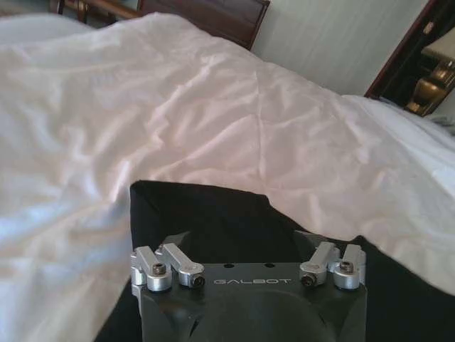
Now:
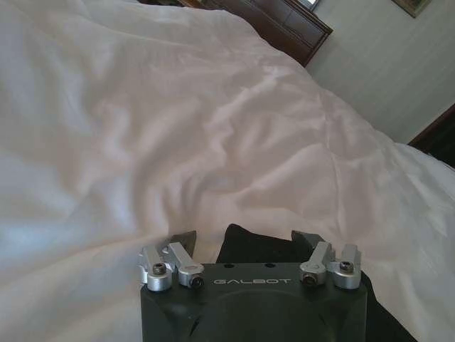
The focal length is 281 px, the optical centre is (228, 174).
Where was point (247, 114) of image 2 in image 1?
[180, 107]
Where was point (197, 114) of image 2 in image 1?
[137, 117]
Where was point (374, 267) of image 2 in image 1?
[286, 194]
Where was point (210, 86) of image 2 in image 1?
[147, 92]
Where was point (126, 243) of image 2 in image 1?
[97, 205]
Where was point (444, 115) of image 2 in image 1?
[393, 57]
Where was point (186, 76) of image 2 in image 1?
[125, 90]
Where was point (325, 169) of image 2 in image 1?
[250, 134]
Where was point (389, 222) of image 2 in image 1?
[311, 162]
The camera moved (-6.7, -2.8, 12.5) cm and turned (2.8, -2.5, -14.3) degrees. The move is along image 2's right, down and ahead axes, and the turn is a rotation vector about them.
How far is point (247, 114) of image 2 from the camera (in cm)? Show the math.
In image 1: (180, 107)
Lens distortion: small
Without the rotation = (180, 107) rotated by (-2.8, 2.5, 14.3) degrees = (209, 113)
Disparity in x = 209 - 247 = -38 px
Pixels from centre = 209 - 228 = -19 px
Depth = (focal length * move right - pixels from centre * move ahead) / disparity = (281 * (-6.7) - (-19) * 12.5) / (-38) = (-1882.7 - (-237.5)) / (-38) = -1645.2 / (-38) = 43.3 cm
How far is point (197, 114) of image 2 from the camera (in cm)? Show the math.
In image 1: (137, 117)
Lens distortion: small
Without the rotation = (137, 117) rotated by (-2.8, 2.5, 14.3) degrees = (166, 113)
Disparity in x = 166 - 197 = -31 px
Pixels from centre = 166 - 228 = -62 px
Depth = (focal length * move right - pixels from centre * move ahead) / disparity = (281 * (-6.7) - (-62) * 12.5) / (-31) = (-1882.7 - (-775)) / (-31) = -1107.7 / (-31) = 35.7 cm
